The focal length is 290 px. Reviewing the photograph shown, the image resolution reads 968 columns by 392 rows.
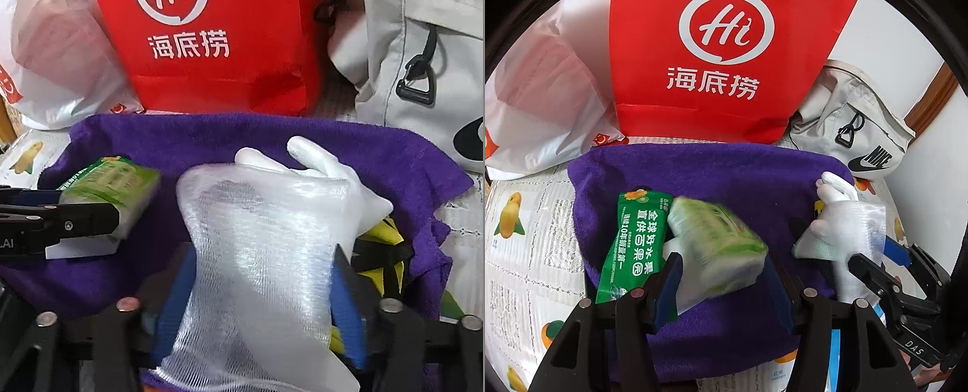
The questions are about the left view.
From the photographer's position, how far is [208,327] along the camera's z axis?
128 mm

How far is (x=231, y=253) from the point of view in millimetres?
135

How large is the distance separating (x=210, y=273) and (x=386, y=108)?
0.620ft

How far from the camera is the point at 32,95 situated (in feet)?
0.93

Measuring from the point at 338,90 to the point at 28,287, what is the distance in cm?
36.4

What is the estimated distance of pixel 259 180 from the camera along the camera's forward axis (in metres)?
0.14

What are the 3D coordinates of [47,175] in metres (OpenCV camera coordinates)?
(-0.195, -0.017, 0.240)

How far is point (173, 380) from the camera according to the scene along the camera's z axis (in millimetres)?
114

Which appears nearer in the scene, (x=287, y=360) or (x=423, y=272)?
(x=287, y=360)

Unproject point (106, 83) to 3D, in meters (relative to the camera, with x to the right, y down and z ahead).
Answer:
(-0.180, -0.145, 0.328)

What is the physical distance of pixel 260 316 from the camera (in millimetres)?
123

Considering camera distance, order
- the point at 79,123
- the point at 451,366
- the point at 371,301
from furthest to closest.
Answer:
the point at 79,123, the point at 371,301, the point at 451,366

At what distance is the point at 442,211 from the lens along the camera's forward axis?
194 millimetres

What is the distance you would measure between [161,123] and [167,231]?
0.366ft

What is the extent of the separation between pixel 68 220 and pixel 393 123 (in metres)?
0.24

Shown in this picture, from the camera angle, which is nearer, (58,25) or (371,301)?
(371,301)

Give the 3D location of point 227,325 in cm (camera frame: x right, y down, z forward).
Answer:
(-0.7, 6.2, 12.7)

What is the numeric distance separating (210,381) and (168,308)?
0.06 m

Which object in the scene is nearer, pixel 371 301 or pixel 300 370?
pixel 371 301

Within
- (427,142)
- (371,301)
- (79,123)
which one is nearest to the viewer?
(371,301)

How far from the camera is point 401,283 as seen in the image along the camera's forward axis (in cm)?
13.6

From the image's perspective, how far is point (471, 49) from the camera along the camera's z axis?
0.14 meters

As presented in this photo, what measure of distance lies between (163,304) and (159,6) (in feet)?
0.84
